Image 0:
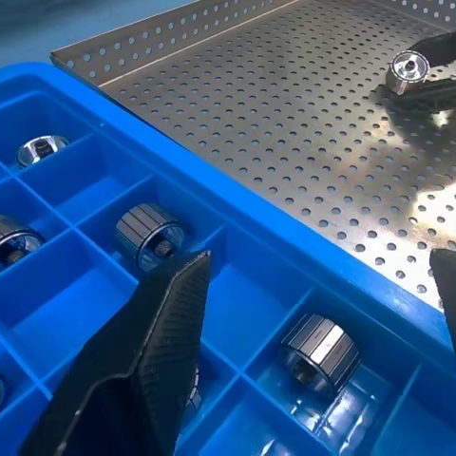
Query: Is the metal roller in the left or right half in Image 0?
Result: right
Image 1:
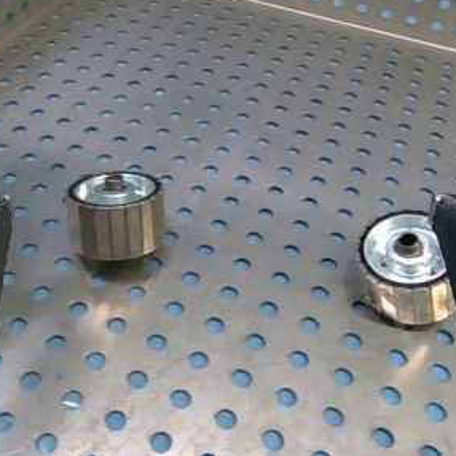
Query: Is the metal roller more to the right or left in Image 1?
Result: left
